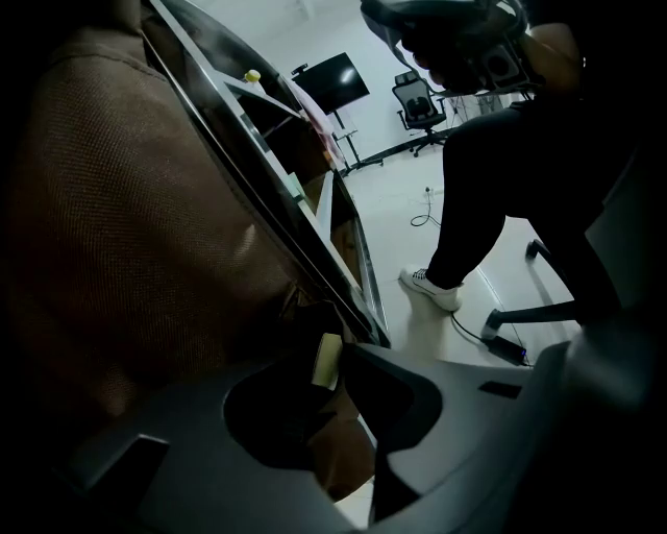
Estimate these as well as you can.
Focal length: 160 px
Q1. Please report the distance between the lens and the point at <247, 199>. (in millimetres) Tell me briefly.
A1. Close to 114 millimetres.

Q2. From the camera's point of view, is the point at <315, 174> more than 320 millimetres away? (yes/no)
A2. Yes

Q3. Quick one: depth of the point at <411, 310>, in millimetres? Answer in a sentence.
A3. It's about 619 millimetres away.

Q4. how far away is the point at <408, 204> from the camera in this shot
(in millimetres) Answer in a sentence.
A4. It's roughly 1180 millimetres from the lens.

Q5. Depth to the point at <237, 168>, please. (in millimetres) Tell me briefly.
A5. 104 millimetres.

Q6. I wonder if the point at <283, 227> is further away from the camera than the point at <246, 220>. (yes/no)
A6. Yes

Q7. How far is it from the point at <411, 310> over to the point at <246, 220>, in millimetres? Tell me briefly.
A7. Roughly 692 millimetres.

